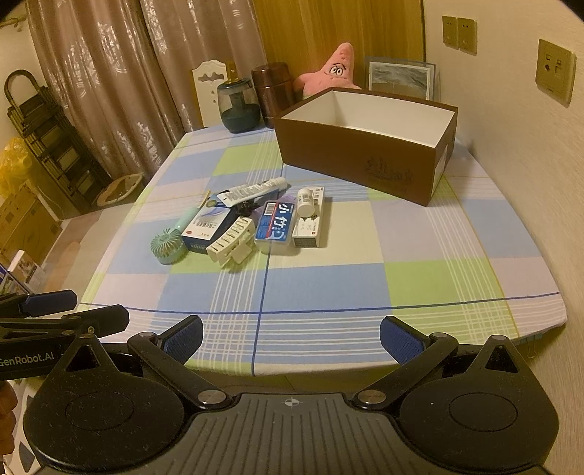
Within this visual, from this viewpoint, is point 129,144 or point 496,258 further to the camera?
point 129,144

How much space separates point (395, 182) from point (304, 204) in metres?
0.174

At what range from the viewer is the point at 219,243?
404 millimetres

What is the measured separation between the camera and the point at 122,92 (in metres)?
1.397

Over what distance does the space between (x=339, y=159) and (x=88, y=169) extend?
7.732ft

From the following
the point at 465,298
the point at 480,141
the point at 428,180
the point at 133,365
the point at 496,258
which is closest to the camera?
the point at 133,365

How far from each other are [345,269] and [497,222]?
30.2 cm

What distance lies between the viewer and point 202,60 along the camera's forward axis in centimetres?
130.0

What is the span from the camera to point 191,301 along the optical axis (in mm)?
390

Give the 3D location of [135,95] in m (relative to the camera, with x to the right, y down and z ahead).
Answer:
(-1.068, -1.087, 1.431)

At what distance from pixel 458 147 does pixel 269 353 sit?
2.080 ft

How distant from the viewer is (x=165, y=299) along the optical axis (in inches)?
15.74

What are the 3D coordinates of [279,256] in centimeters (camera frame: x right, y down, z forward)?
(-1.6, 0.4, 42.2)

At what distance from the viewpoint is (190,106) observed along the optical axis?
5.052 ft

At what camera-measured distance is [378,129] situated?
2.077 ft

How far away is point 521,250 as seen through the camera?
1.091 ft

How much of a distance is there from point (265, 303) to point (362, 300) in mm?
132

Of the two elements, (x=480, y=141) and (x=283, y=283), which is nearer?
(x=283, y=283)

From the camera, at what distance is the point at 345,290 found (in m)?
0.360

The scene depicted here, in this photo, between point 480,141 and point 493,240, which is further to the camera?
point 480,141

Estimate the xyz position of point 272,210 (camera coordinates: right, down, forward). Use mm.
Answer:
(-28, -69, 432)

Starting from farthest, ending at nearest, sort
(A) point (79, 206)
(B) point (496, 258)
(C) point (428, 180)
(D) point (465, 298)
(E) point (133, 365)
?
1. (A) point (79, 206)
2. (C) point (428, 180)
3. (B) point (496, 258)
4. (D) point (465, 298)
5. (E) point (133, 365)

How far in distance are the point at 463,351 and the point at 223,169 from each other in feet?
2.141
